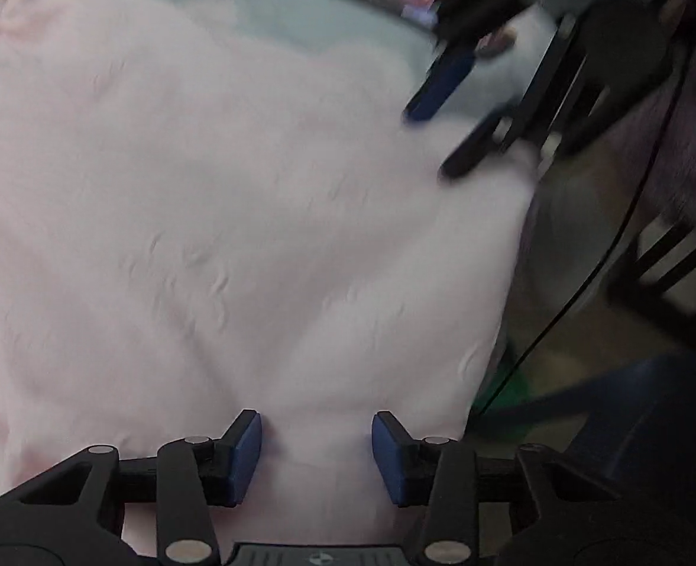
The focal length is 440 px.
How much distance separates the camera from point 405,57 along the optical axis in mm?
265

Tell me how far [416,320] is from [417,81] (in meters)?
0.17

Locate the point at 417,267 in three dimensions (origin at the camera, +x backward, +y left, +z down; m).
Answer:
(-0.178, -0.028, -0.007)

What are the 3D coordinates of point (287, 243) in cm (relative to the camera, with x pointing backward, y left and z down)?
(-16.9, 2.3, -1.5)

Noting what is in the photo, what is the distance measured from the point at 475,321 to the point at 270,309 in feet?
0.26

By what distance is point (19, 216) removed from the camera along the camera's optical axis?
0.15 m

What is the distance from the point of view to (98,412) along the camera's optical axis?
124 millimetres

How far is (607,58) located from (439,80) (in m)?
0.10

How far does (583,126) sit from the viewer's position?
0.499 feet

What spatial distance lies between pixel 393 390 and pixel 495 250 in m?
0.09

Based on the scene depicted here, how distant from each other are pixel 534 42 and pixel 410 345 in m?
0.30

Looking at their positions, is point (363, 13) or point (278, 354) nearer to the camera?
point (278, 354)

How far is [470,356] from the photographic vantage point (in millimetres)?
162

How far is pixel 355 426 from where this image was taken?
0.14 m

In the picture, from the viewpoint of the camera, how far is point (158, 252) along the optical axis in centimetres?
15.7

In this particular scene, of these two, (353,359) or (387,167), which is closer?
(353,359)

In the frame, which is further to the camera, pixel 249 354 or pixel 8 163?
pixel 8 163

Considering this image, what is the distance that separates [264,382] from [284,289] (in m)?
0.04

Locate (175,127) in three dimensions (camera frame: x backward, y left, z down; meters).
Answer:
(-0.192, 0.081, -0.076)

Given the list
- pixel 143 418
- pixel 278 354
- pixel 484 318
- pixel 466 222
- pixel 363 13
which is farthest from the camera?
pixel 363 13

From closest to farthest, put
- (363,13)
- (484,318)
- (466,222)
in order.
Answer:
(484,318), (466,222), (363,13)

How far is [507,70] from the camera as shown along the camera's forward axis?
10.81 inches

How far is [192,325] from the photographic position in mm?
145
